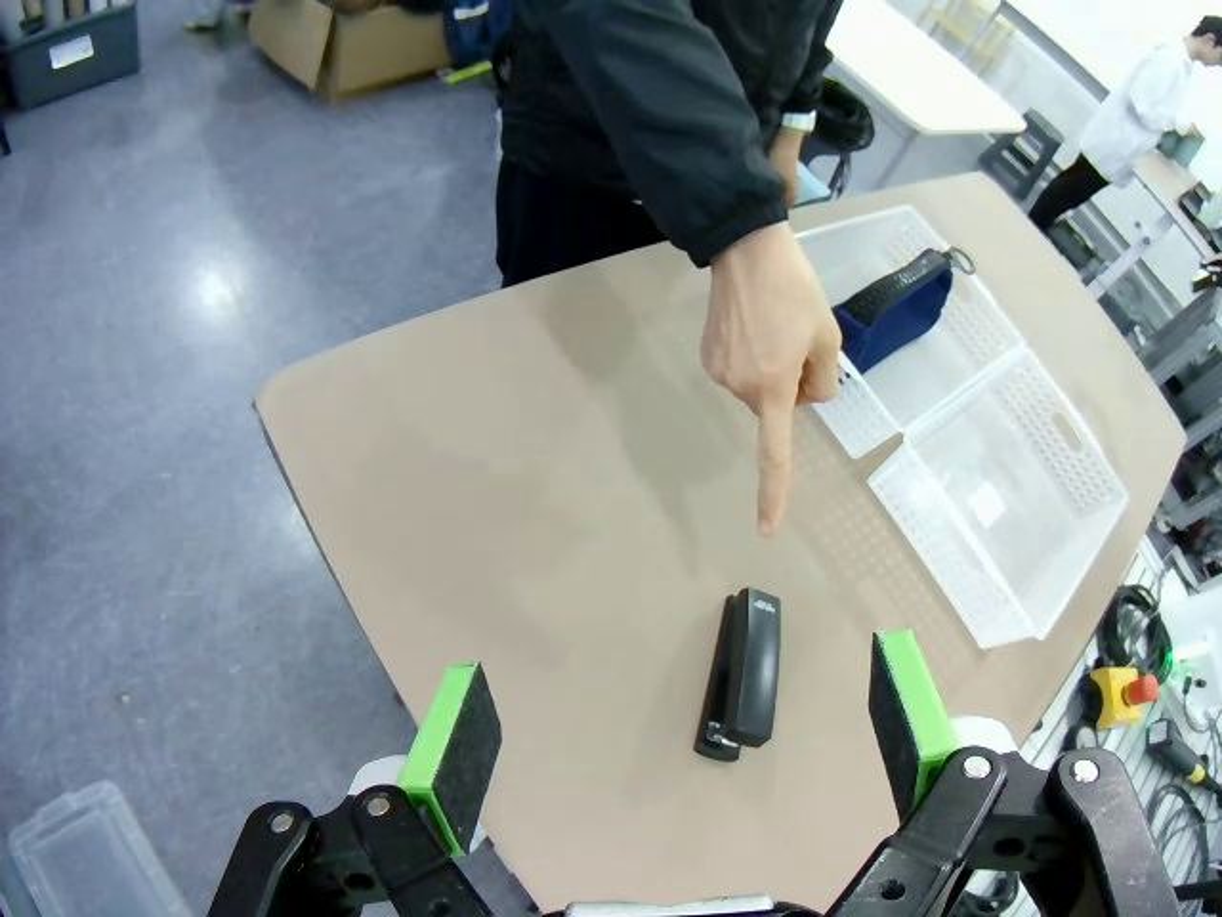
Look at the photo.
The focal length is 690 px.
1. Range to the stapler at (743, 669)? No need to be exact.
I'd say 0.44 metres.
